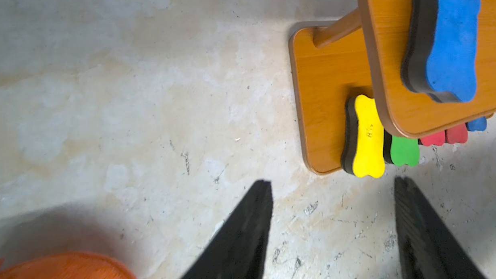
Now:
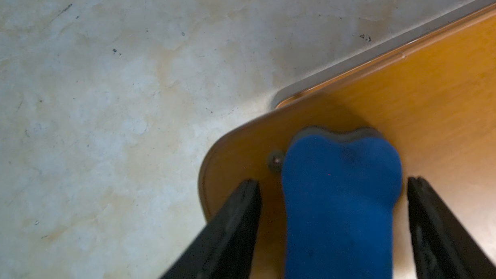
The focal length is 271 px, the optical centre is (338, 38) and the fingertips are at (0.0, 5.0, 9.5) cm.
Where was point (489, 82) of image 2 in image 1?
[492, 4]
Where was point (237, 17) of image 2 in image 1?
out of view
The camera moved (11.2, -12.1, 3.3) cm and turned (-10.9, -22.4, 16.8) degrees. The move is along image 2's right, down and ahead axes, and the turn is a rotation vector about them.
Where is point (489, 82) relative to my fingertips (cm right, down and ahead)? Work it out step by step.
In image 1: (492, 4)
Lens distortion: small
Corrected for the turn = (492, 4) rotated by (10.9, 22.4, -16.8) degrees = (668, -164)
Shift in y = -164 - 82 = -246 px
Pixels from centre = -164 - 38 = -202 px
Depth = (focal length × move down - pixels from centre × move ahead) / shift = (271 × (-12.1) - (-202) × 3.3) / (-246) = (-3279.1 - (-666.6)) / (-246) = -2612.5 / (-246) = 10.6 cm
Right of the camera = (x - centre x) × depth / focal length = (489 - 338) × 10.6 / 271 = 5.9 cm
Down from the camera = (y - centre y) × depth / focal length = (82 - 38) × 10.6 / 271 = 1.7 cm
From the fingertips = (right, down, depth) - fingertips = (5.9, 1.7, 10.6) - (0.0, 5.0, 9.5) = (5.9, -3.3, 1.1) cm
Between the fingers? no
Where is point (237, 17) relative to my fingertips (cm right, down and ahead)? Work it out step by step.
In image 1: out of view, so can't triangulate
Estimated depth ≈ 25.5 cm
Right of the camera = (x - centre x) × depth / focal length = (237 - 338) × 25.5 / 271 = -9.5 cm
Down from the camera = (y - centre y) × depth / focal length = (17 - 38) × 25.5 / 271 = -2.0 cm
From the fingertips = (right, down, depth) - fingertips = (-9.5, -2.0, 25.5) - (0.0, 5.0, 9.5) = (-9.5, -7.0, 16.0) cm
Between the fingers? no
